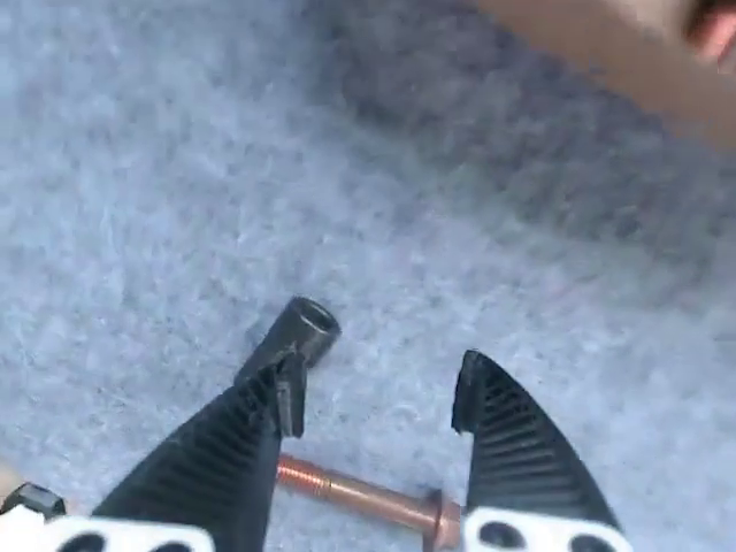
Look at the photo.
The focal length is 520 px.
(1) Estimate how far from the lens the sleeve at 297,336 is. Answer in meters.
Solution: 0.163 m.
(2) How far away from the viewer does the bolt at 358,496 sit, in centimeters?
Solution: 17.9 cm.
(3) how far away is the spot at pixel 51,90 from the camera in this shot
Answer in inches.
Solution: 6.2 in.
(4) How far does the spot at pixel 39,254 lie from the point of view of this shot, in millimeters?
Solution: 170 mm.
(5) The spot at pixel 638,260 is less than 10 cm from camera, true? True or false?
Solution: False.
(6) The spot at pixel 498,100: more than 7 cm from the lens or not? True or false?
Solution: True.
